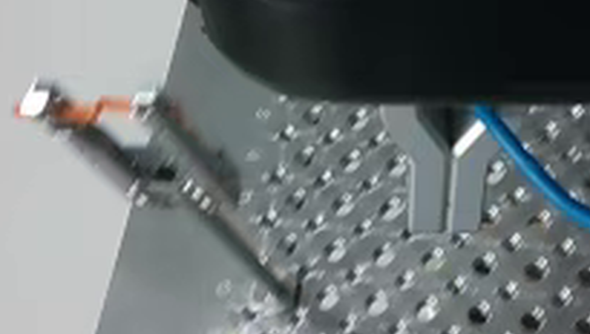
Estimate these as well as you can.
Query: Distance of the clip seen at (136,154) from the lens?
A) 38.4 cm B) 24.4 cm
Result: B
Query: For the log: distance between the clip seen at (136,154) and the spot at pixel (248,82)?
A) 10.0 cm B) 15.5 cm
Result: B
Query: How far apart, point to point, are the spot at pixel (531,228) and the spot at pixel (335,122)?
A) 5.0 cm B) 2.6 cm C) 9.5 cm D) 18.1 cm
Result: C
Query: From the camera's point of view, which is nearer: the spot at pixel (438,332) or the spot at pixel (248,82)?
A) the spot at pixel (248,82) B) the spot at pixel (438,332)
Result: B
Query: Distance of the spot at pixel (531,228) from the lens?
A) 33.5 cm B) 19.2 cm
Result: A
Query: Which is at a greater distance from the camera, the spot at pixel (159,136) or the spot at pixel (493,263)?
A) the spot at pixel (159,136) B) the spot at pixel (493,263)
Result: B
